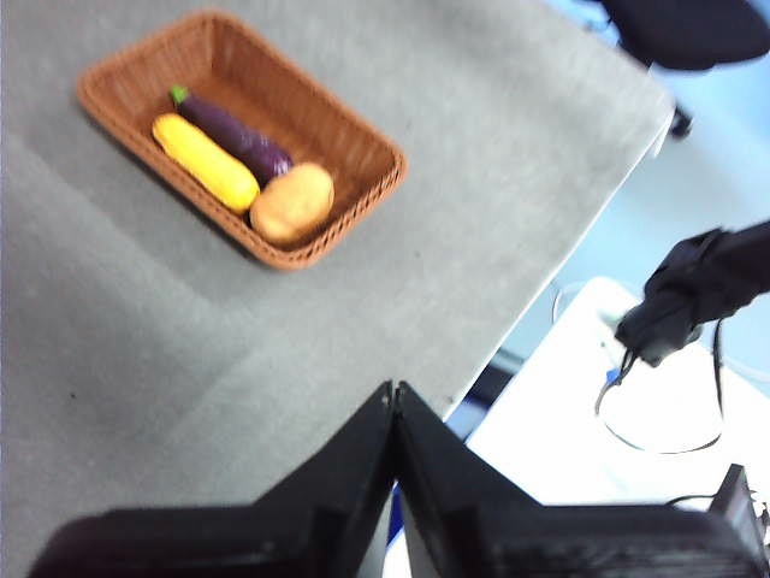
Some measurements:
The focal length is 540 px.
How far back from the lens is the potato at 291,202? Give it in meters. 0.518
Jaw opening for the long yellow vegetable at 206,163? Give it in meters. 0.041
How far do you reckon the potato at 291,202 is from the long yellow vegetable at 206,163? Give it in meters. 0.093
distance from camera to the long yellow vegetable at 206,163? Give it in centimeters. 52.9
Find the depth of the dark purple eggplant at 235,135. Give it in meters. 0.555
